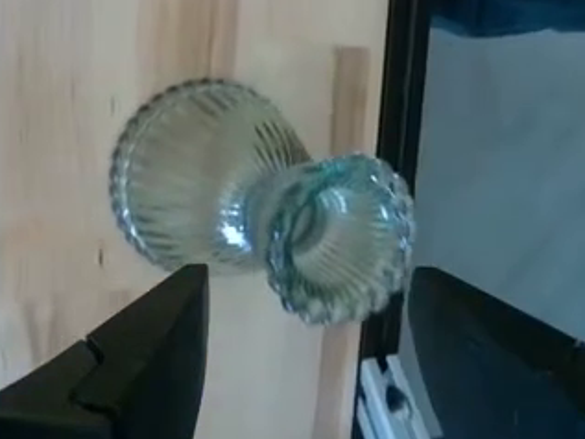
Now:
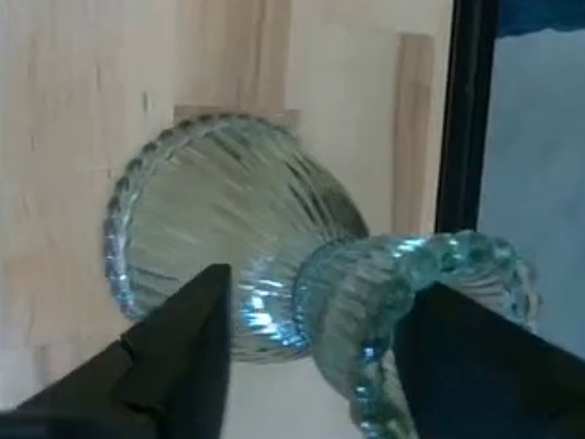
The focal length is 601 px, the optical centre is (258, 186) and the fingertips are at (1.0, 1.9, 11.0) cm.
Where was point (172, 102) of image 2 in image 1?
[136, 103]
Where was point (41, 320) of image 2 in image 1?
[28, 281]
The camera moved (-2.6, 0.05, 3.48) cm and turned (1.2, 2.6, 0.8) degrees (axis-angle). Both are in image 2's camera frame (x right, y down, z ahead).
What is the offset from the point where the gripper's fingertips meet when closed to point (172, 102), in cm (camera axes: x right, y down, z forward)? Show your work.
Same point in image 1: (136, 103)
Lens distortion: small
With the camera's turn undone = (136, 103) rotated by (-1.2, -2.6, -0.8) degrees = (107, 117)
Disparity in x = 107 − 172 = -65 px
Pixels from centre = 107 − 258 = -151 px
Depth = (focal length × move right − pixels from centre × move ahead) ÷ disparity = (601 × (-2.6) − (-151) × 3.48) ÷ (-65) = (-1562.6 − (-525.48)) ÷ (-65) = -1037.12 ÷ (-65) = 16.0 cm
Right of the camera = (x − centre x) × depth ÷ focal length = (172 − 258) × 16.0 ÷ 601 = -2.3 cm
Down from the camera = (y − centre y) × depth ÷ focal length = (102 − 186) × 16.0 ÷ 601 = -2.2 cm
Offset = (right, down, depth) − fingertips = (-2.3, -2.2, 16.0) − (1.0, 1.9, 11.0) = (-3.3, -4.1, 5.0) cm
Is that point where the fingertips would close? no
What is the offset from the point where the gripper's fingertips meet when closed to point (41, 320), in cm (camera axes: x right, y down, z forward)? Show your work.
Same point in image 1: (28, 281)
Lens distortion: small
With the camera's turn undone = (28, 281) rotated by (-1.2, -2.6, -0.8) degrees = (-3, 299)
Disparity in x = -3 − 41 = -44 px
Pixels from centre = -3 − 258 = -261 px
Depth = (focal length × move right − pixels from centre × move ahead) ÷ disparity = (601 × (-2.6) − (-261) × 3.48) ÷ (-44) = (-1562.6 − (-908.28)) ÷ (-44) = -654.32 ÷ (-44) = 14.9 cm
Right of the camera = (x − centre x) × depth ÷ focal length = (41 − 258) × 14.9 ÷ 601 = -5.4 cm
Down from the camera = (y − centre y) × depth ÷ focal length = (320 − 186) × 14.9 ÷ 601 = 3.3 cm
Offset = (right, down, depth) − fingertips = (-5.4, 3.3, 14.9) − (1.0, 1.9, 11.0) = (-6.4, 1.4, 3.9) cm
Is that point where the fingertips would close? no
